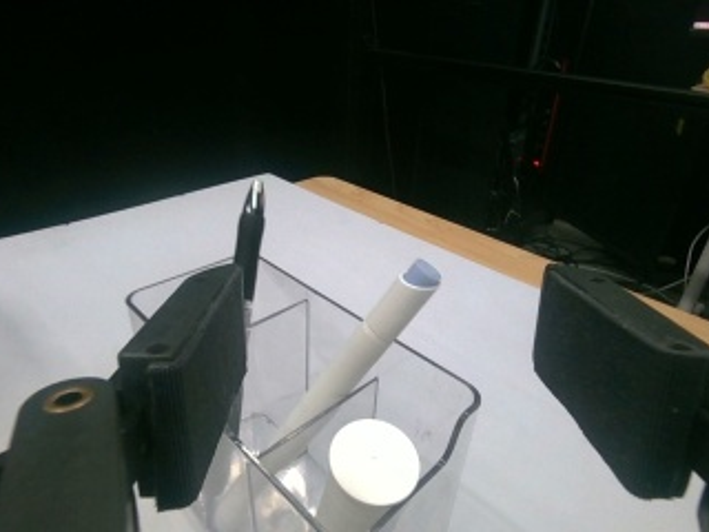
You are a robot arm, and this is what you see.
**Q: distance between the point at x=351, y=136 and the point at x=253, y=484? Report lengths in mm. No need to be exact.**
About 1370 mm.

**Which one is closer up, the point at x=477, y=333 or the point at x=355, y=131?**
I'd say the point at x=477, y=333.

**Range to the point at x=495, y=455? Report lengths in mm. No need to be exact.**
The camera is 257 mm from the point at x=495, y=455.

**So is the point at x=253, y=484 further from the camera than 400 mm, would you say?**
No.

